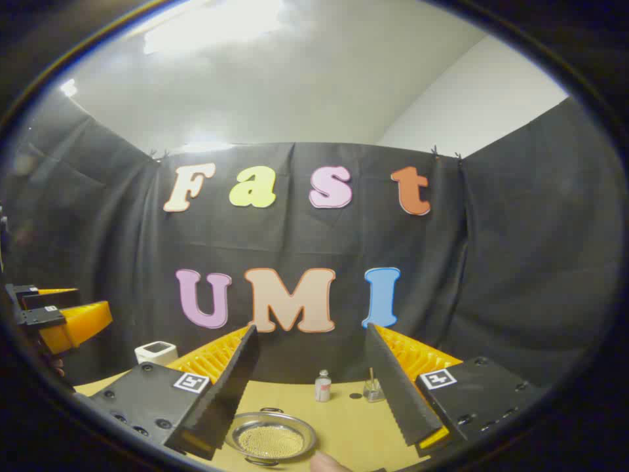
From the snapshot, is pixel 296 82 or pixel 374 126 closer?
pixel 296 82

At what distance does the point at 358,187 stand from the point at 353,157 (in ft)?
0.683

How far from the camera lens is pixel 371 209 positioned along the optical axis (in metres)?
0.910

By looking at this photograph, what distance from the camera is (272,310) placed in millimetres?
804

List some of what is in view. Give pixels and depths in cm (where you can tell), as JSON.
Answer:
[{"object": "table", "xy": [350, 426]}, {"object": "little glass jar", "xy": [374, 391]}, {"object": "small bottle", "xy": [322, 385], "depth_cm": 59.9}, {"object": "pot", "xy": [271, 438]}]

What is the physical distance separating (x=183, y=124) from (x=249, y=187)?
1.607 m

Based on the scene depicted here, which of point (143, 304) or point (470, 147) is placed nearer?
point (143, 304)

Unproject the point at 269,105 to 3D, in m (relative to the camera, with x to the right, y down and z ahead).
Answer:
(-0.427, -1.445, 1.644)

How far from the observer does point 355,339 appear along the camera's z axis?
31.23 inches

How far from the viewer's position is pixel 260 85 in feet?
4.428

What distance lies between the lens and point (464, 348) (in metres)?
0.643

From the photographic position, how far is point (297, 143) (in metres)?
0.996

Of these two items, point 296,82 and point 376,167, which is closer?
point 376,167

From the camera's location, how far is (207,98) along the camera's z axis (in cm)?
132.7

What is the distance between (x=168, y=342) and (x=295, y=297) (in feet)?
2.398

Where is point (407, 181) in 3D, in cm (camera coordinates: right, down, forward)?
(46.7, -30.9, 95.0)

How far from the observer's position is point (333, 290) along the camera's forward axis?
83.0cm

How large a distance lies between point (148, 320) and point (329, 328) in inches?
36.13
